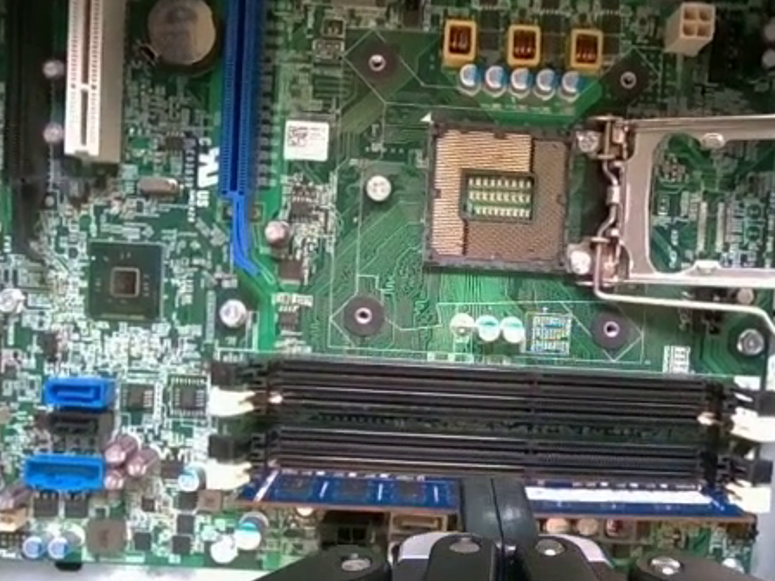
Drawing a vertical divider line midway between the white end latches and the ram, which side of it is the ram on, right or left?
left
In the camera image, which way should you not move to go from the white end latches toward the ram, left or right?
right
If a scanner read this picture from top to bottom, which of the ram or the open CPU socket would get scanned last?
the ram
